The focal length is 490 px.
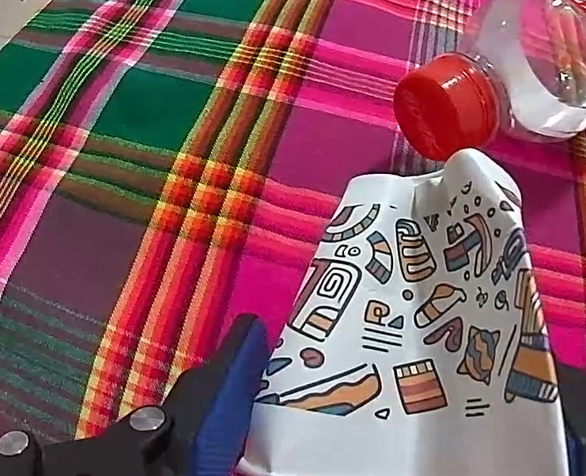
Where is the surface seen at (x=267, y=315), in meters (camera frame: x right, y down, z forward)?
(-0.007, 0.021, 0.132)

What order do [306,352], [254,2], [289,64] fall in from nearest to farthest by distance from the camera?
[306,352]
[289,64]
[254,2]

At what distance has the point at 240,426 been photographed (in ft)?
0.304

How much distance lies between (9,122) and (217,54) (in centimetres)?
8.8

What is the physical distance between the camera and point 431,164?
160mm

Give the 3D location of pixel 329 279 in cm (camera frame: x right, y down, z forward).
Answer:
(0.8, 1.0, 11.4)

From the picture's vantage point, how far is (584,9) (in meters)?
0.125

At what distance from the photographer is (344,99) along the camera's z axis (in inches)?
6.85

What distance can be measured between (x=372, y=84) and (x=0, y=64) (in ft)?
0.536

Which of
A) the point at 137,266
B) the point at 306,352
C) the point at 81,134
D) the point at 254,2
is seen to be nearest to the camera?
the point at 306,352

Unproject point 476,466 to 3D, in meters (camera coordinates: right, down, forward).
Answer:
(0.031, 0.042, 0.076)

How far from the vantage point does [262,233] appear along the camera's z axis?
0.474ft

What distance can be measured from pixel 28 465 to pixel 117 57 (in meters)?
0.159

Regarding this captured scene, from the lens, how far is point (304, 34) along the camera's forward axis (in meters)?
0.192

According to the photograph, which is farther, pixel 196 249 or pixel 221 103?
pixel 221 103

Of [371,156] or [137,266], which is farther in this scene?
[371,156]

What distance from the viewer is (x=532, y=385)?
0.241 ft

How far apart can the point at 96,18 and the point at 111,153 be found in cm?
8.4

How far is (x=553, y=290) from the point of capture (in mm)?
138

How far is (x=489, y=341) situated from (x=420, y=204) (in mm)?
44

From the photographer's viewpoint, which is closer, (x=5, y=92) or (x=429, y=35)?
(x=5, y=92)

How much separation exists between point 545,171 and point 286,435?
0.134m

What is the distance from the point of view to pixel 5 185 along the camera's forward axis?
0.483 ft
